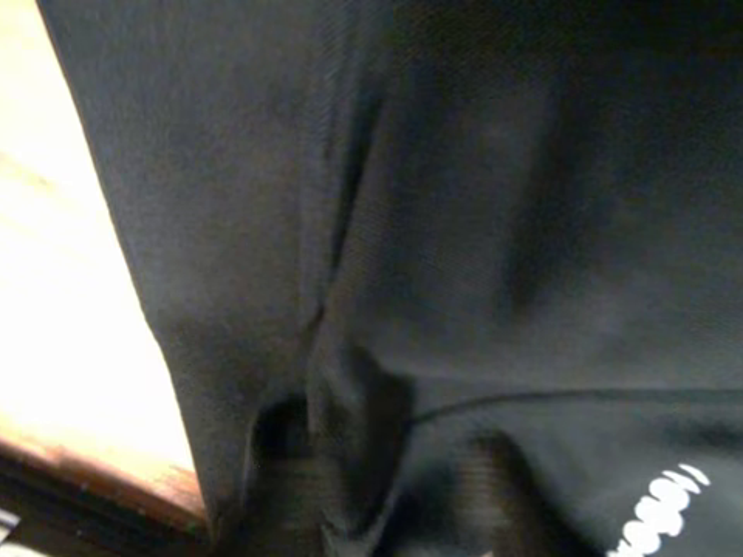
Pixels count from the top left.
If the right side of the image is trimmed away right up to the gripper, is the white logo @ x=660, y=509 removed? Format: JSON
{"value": "yes"}
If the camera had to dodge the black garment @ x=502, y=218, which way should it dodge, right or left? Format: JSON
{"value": "left"}
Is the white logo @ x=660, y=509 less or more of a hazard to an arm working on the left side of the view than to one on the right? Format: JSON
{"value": "less"}
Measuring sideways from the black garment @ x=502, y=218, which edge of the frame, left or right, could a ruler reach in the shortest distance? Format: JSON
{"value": "right"}
